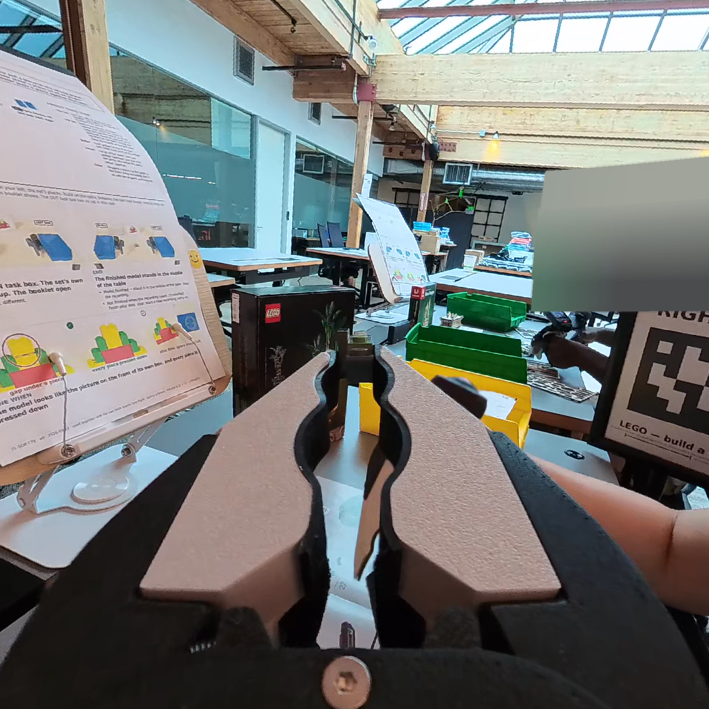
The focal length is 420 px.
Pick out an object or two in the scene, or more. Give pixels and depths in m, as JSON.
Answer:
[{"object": "black set box", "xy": [287, 339], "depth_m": 0.596}, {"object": "framed marker sign", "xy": [705, 388], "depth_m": 0.650}]

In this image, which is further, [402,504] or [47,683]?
[402,504]

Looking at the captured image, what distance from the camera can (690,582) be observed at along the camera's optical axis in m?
0.392

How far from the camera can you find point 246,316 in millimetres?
567

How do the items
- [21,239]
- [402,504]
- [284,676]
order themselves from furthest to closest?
1. [21,239]
2. [402,504]
3. [284,676]

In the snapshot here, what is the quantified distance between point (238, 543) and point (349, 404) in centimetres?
83.1

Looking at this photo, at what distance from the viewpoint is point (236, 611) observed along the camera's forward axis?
58mm

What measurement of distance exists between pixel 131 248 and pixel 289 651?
0.530 metres

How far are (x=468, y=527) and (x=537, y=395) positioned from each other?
3.452 feet

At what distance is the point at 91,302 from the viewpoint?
0.443 meters

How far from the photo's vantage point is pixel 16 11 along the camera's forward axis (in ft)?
11.764

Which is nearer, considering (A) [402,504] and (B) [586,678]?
(B) [586,678]

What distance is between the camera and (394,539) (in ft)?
0.226

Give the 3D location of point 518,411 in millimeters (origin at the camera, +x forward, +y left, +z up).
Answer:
(825, -328, -119)

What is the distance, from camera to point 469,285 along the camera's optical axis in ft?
7.401

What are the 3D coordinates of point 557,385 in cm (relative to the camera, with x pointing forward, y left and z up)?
(111.4, -54.7, -9.0)

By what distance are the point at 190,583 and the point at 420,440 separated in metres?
0.052

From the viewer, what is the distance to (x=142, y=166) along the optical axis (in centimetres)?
53.8
